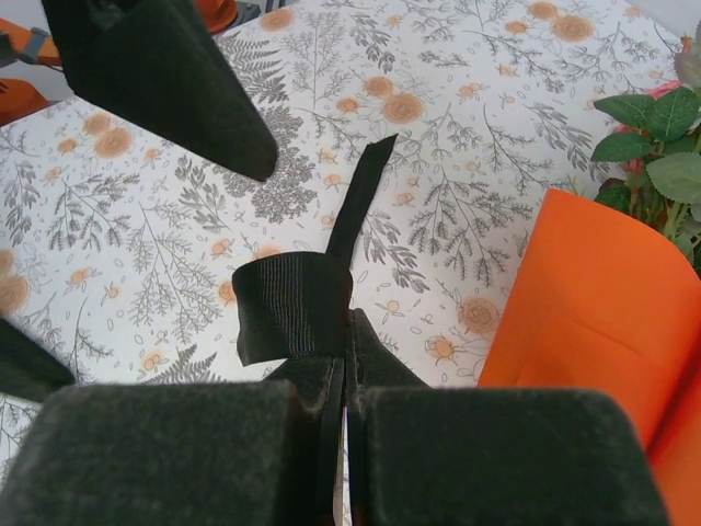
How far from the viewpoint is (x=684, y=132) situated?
0.288m

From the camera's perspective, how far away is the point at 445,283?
0.338 m

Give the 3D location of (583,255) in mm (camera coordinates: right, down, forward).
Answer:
(124, -3, 231)

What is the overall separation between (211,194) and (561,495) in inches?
16.26

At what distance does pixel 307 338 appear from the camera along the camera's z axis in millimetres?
103

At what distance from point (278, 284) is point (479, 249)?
0.887 feet

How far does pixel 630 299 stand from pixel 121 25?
239 mm

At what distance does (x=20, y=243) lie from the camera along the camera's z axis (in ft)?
1.343

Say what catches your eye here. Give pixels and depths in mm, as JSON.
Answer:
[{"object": "ribbon", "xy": [290, 307], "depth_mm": 105}]

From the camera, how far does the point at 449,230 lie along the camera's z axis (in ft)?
1.176

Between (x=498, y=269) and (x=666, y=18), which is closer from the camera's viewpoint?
(x=498, y=269)

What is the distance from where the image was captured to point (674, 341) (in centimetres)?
21.3

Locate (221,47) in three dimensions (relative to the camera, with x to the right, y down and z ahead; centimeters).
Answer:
(-15.5, -25.3, 50.6)

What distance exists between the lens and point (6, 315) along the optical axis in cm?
37.5

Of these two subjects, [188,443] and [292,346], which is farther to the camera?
[292,346]

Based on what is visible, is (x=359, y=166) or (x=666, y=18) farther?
(x=666, y=18)

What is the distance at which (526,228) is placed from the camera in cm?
35.0

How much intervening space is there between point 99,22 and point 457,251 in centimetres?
28.5
